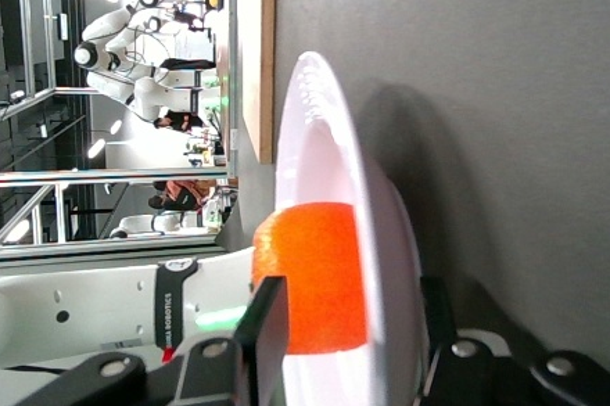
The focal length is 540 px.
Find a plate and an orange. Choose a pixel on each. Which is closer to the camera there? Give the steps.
Plate: at (395, 268), depth: about 15.7 cm
Orange: at (316, 277), depth: about 18.8 cm
Compare the depths: 15.7 < 18.8
Answer: plate
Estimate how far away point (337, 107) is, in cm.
18.2
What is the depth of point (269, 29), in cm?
63.9
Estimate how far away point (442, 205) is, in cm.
18.7
